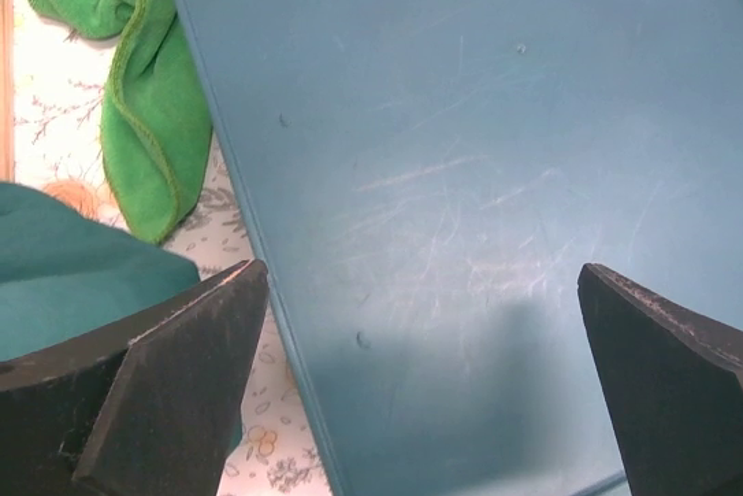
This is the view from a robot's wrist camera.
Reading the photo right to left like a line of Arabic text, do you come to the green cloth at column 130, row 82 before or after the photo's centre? After
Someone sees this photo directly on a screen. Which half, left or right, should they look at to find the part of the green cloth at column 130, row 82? Left
